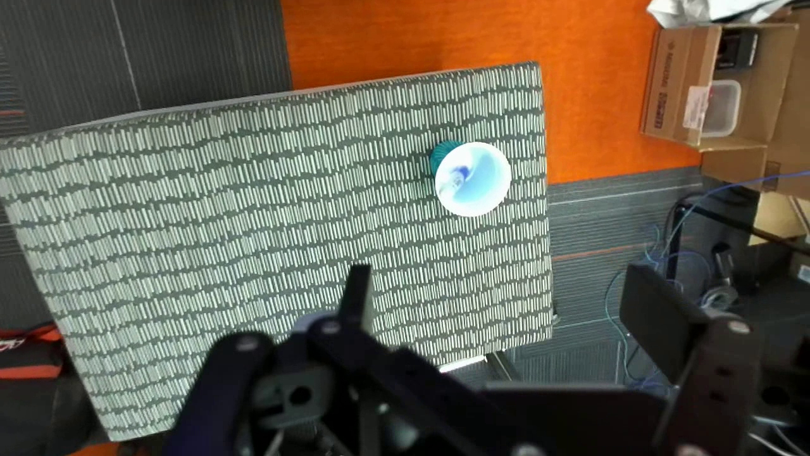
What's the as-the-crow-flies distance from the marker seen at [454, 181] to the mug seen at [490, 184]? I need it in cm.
5.0 cm
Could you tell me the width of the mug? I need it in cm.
9.6 cm
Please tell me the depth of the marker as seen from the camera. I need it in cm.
62.3 cm
